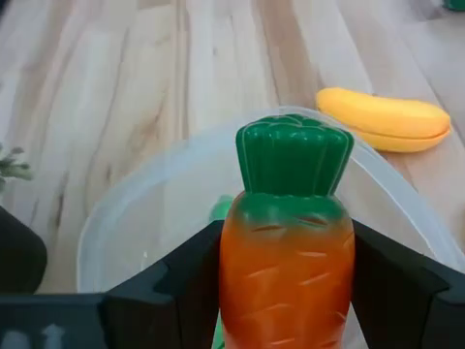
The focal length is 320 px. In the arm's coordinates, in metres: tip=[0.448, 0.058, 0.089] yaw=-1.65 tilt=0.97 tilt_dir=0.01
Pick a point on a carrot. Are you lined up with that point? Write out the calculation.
Carrot: at (288, 253)
Going straight down, the gripper lands at: (280, 232)
Gap right in the image ≈ 0.003 m
Gap up in the image ≈ -0.019 m
Image right, in the arm's axes = (cos(yaw), sin(yaw)) = (cos(-1.65), sin(-1.65)) = (-0.079, -0.997)
Image up, in the arm's axes = (-sin(yaw), cos(yaw)) = (0.997, -0.079)
Move = gap right * image right + gap up * image up = 0.003 * (-0.079, -0.997) + (-0.019) * (0.997, -0.079) = (-0.019, -0.001) m
New position = tip + move = (0.448, 0.058) + (-0.019, -0.001) = (0.429, 0.057) m
Distance to move = sqrt((-0.019)^2 + (-0.001)^2) = 0.019 m
Lined up (within 0.02 m)? 0.019 < 0.02, so yes
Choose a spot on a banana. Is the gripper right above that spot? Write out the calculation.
Banana: at (386, 118)
Going straight down, the gripper lands at: (280, 232)
Gap right in the image ≈ 0.073 m
Gap up in the image ≈ 0.105 m
Image right, in the arm's axes = (cos(yaw), sin(yaw)) = (cos(-1.65), sin(-1.65)) = (-0.079, -0.997)
Image up, in the arm's axes = (-sin(yaw), cos(yaw)) = (0.997, -0.079)
Move = gap right * image right + gap up * image up = 0.073 * (-0.079, -0.997) + 0.105 * (0.997, -0.079) = (0.099, -0.081) m
New position = tip + move = (0.448, 0.058) + (0.099, -0.081) = (0.547, -0.023) m
Distance to move = sqrt(0.099^2 + (-0.081)^2) = 0.128 m
Lined up (within 0.02 m)? 0.128 >= 0.02, so no
